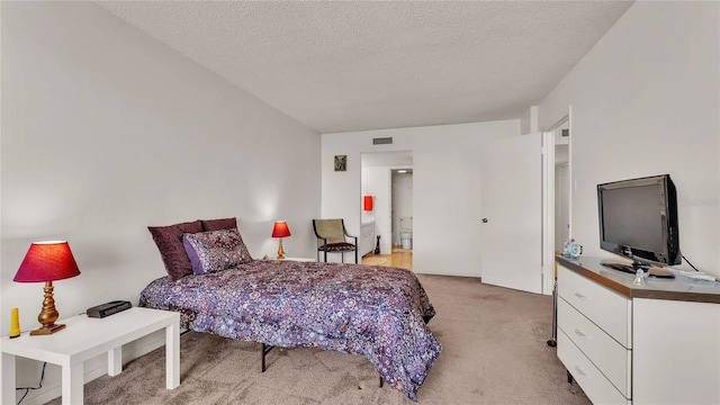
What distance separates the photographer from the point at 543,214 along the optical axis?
4043mm

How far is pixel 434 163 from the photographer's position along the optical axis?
17.6ft

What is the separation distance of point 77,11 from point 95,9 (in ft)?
0.46

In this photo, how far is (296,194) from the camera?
501cm

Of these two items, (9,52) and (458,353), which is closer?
(9,52)

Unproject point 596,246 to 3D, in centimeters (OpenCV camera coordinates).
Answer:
(194, 36, 258)

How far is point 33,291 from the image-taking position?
73.4 inches

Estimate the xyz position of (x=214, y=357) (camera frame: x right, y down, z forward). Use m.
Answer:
(-1.13, 1.20, 2.44)

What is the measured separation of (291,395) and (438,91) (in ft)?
11.2

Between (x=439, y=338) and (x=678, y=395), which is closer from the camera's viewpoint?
(x=678, y=395)

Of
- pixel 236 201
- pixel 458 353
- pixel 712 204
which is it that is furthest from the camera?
pixel 236 201

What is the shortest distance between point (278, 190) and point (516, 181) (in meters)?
3.30

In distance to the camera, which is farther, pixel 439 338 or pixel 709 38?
pixel 439 338

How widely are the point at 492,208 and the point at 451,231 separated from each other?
2.96ft

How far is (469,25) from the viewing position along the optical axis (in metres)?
2.40

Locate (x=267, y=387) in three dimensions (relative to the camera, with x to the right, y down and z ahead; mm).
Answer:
(-600, 1197, 2039)

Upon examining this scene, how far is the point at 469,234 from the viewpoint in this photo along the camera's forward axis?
5.20 meters

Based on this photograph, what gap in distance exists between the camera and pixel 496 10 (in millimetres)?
2219

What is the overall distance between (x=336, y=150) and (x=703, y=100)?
4.90m

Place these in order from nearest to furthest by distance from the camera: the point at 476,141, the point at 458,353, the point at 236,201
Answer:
the point at 458,353 → the point at 236,201 → the point at 476,141

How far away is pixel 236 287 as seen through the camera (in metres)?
2.31

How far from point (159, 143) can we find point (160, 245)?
885 mm

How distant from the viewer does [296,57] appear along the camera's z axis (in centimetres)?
293
